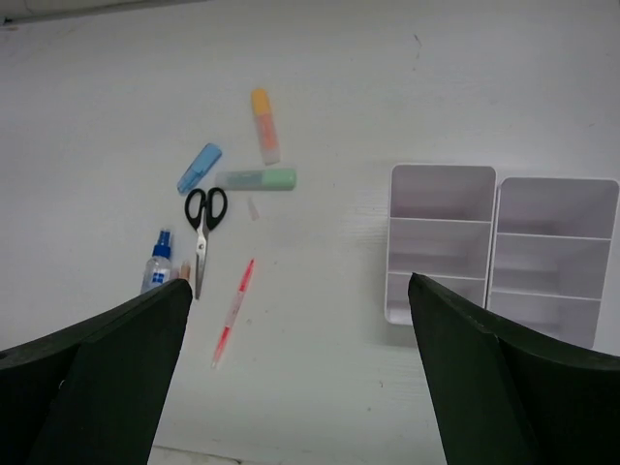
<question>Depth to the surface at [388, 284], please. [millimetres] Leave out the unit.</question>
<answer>423</answer>
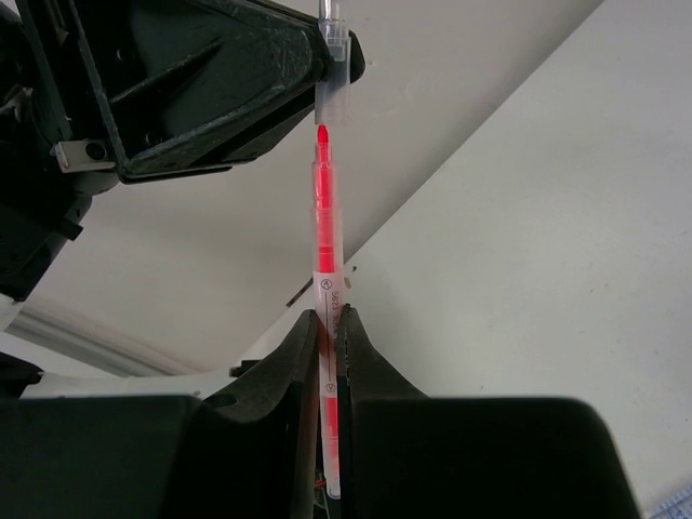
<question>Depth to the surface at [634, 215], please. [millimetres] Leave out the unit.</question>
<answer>369</answer>
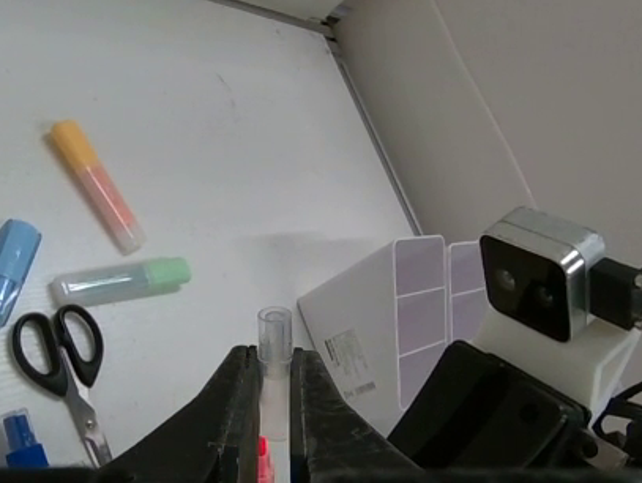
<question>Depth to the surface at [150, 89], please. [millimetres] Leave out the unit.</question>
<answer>622</answer>
